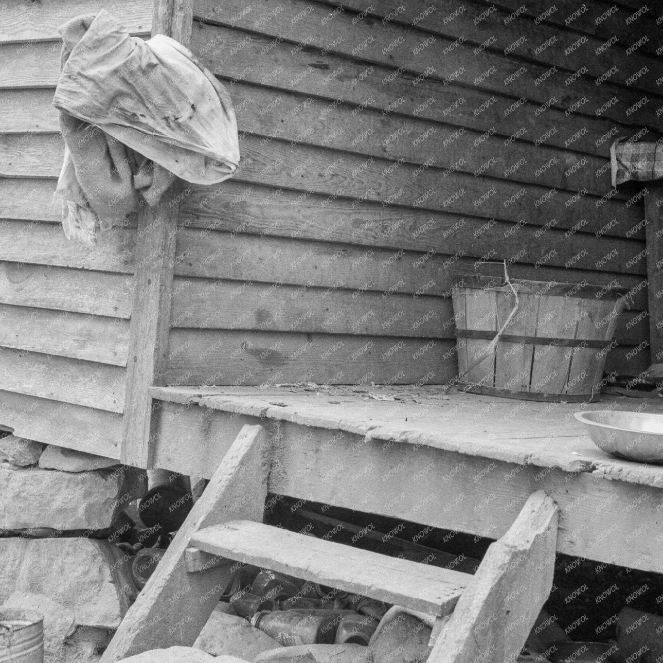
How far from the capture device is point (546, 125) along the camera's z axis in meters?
5.53

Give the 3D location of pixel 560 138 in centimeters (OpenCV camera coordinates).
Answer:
(122, -103, 562)

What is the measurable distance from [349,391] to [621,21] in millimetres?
2923

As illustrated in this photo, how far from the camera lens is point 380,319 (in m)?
4.80

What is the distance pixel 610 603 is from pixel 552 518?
210cm

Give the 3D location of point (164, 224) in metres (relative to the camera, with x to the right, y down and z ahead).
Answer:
(-0.66, -0.42, 4.11)

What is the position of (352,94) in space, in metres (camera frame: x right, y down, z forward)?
(0.09, -1.03, 4.61)

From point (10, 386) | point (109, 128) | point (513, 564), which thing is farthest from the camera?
point (10, 386)

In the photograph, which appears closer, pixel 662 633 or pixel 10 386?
pixel 662 633

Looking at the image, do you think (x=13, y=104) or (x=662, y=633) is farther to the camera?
(x=13, y=104)

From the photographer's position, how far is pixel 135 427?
424cm

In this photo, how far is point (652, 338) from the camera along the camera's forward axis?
605 centimetres

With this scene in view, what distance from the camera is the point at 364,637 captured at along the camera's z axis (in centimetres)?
409

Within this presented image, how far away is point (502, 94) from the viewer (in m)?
5.29

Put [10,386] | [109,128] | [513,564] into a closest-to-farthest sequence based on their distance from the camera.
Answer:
[513,564] < [109,128] < [10,386]

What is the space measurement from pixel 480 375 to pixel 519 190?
1.08 meters

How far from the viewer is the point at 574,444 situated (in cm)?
332

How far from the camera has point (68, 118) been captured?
383cm

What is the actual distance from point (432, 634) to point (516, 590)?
271mm

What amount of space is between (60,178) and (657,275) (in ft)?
11.3

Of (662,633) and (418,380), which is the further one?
(418,380)

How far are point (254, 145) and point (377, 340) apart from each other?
108 cm

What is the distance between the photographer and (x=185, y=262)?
13.6 ft
